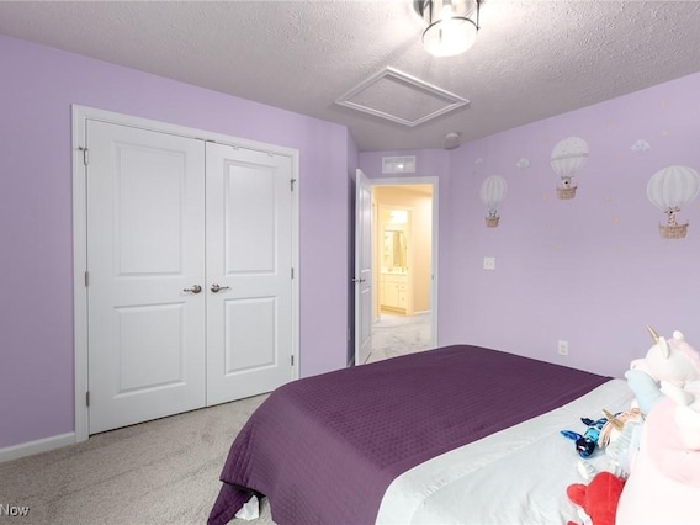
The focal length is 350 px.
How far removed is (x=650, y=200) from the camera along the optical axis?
251cm

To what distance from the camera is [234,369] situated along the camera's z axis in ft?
9.09

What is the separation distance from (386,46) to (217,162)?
1.45 metres

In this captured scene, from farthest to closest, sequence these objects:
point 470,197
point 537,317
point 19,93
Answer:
point 470,197 → point 537,317 → point 19,93

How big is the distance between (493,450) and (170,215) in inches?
94.4

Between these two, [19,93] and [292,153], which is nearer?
[19,93]

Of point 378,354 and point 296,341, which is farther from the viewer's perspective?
point 378,354

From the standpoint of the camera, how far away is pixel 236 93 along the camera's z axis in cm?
264

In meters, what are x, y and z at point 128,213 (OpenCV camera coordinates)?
(-1.46, -0.32, 2.33)

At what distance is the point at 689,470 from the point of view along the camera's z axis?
21.1 inches

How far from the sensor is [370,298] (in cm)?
407

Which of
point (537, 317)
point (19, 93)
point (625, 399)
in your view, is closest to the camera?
point (625, 399)

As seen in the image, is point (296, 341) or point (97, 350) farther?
point (296, 341)

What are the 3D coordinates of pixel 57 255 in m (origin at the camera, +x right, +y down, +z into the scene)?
(-1.74, -0.04, 2.11)

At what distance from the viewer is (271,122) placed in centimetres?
287

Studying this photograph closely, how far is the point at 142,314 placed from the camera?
240cm

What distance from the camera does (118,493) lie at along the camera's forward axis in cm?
168

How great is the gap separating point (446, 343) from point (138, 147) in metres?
3.41

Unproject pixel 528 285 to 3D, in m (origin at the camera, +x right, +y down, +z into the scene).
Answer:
(1.66, 0.21, 3.22)

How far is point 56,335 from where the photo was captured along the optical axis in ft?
6.92

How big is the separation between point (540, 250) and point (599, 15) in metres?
1.87

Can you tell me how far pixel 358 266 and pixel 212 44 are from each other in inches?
83.0

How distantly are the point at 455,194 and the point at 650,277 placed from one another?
74.9 inches
